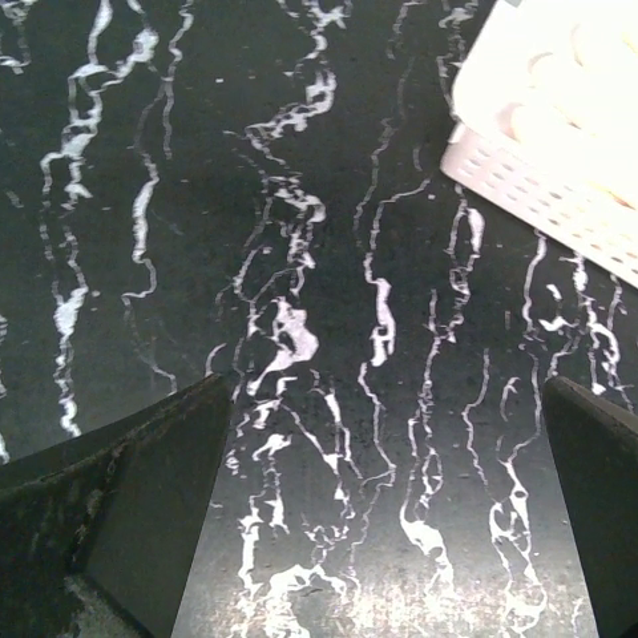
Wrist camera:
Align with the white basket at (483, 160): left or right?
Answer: Right
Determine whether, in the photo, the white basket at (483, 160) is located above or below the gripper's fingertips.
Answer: Above
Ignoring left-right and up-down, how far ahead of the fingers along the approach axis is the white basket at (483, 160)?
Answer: 0.161 m
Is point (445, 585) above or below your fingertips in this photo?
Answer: Below
